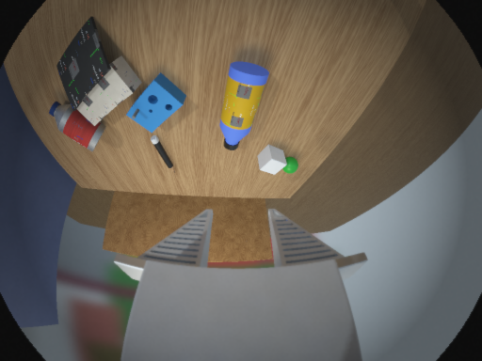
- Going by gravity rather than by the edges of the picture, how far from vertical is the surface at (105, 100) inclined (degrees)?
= 90
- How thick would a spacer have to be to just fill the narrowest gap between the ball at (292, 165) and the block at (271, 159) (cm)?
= 1.3
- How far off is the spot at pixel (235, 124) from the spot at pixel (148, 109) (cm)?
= 14.9
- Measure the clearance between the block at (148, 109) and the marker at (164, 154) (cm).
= 3.3
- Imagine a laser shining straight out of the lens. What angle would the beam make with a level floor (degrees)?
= 32
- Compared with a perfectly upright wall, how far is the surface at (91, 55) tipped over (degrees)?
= 68
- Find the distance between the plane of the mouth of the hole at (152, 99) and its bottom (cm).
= 1.4
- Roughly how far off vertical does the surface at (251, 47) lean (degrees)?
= 90
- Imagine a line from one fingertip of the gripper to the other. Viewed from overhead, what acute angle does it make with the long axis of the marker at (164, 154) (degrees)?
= 87
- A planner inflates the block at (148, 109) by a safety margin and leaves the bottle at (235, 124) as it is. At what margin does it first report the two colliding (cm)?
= 6.3
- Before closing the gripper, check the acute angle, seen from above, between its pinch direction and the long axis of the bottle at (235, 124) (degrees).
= 78
